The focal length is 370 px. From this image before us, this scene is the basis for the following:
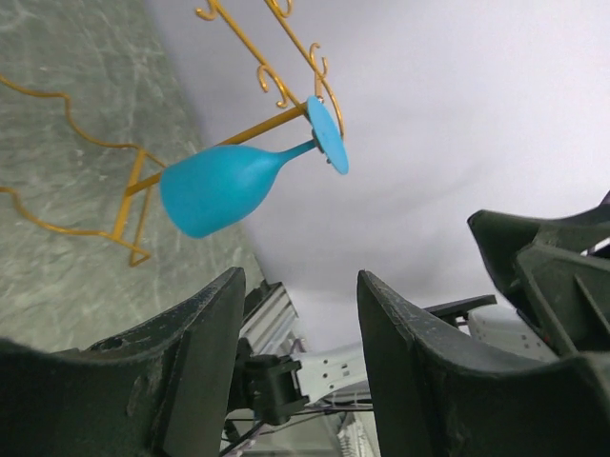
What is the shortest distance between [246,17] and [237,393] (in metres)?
0.638

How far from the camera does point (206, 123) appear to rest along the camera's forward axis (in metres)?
0.766

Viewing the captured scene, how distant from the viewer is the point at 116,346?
0.238ft

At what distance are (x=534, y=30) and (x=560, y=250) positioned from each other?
1.662ft

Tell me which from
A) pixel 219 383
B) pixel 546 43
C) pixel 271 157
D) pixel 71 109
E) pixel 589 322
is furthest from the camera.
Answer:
pixel 546 43

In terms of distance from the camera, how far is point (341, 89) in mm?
654

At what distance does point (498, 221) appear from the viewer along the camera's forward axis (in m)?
0.241

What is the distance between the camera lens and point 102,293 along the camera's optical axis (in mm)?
460

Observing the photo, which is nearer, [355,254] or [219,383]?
[219,383]

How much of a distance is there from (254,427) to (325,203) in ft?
1.345

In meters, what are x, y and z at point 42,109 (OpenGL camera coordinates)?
(-0.326, 0.151, -0.460)

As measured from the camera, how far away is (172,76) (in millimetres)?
710

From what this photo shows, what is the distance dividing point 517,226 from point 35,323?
0.455 metres

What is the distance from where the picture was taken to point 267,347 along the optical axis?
719 millimetres

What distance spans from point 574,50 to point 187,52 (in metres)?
0.664

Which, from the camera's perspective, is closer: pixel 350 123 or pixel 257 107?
pixel 350 123

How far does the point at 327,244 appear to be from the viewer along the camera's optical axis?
75.9cm

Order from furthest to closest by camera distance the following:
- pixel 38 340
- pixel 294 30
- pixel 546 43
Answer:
pixel 294 30
pixel 546 43
pixel 38 340

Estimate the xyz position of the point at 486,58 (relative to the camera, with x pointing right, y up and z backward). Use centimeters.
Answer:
(28.2, 26.7, -57.0)

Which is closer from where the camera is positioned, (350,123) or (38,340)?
(38,340)

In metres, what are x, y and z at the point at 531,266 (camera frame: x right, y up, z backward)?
(0.120, -0.019, -0.196)

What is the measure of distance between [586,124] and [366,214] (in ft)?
1.220

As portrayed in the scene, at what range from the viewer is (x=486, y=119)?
23.45 inches
